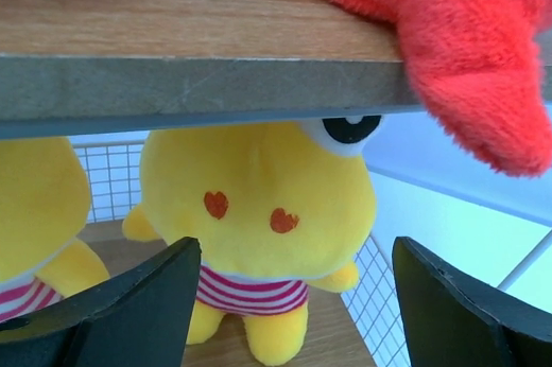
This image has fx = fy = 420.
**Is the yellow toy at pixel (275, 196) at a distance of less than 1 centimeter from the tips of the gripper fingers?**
No

